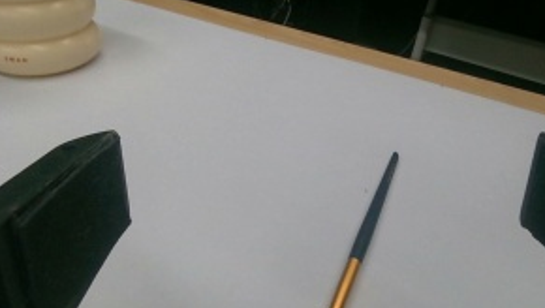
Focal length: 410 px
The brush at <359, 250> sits 21.8 centimetres from the camera.
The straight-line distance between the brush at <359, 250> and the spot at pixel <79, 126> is 22.0 centimetres.
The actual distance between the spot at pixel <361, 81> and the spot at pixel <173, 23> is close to 24.1 centimetres.
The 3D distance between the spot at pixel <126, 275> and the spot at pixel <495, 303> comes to 18.7 centimetres.
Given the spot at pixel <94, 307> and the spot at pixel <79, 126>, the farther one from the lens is the spot at pixel <79, 126>.
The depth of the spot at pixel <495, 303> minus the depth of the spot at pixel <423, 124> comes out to -13.2 centimetres.
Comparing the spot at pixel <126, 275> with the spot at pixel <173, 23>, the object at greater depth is the spot at pixel <173, 23>.
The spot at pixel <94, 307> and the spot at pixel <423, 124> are 27.1 centimetres apart.
